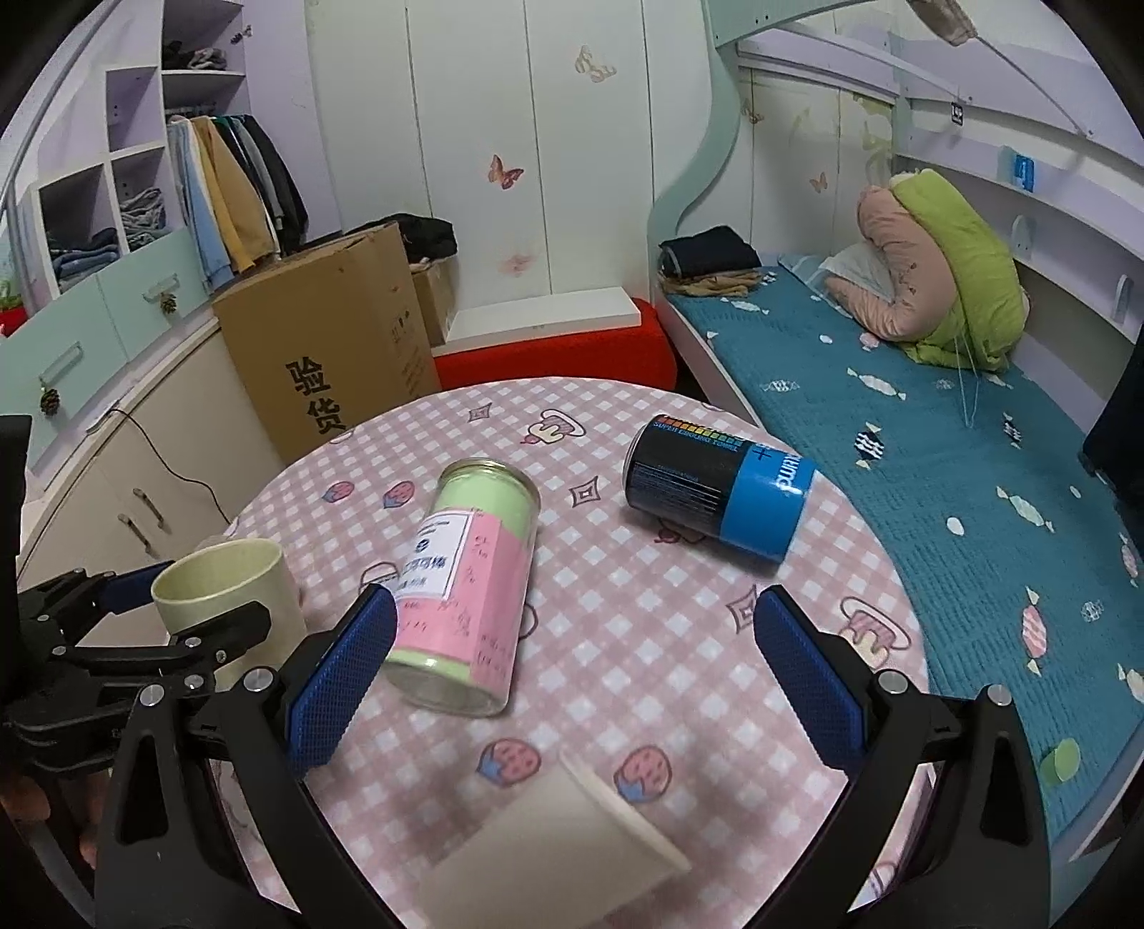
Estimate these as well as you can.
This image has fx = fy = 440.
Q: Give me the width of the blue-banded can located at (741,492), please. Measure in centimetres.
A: 6.0 cm wide.
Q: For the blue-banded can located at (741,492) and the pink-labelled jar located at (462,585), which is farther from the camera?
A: The blue-banded can is more distant.
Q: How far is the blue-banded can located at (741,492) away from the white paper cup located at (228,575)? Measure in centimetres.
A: About 28.5 cm apart.
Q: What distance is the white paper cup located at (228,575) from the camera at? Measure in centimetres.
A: Its depth is about 17.7 cm.
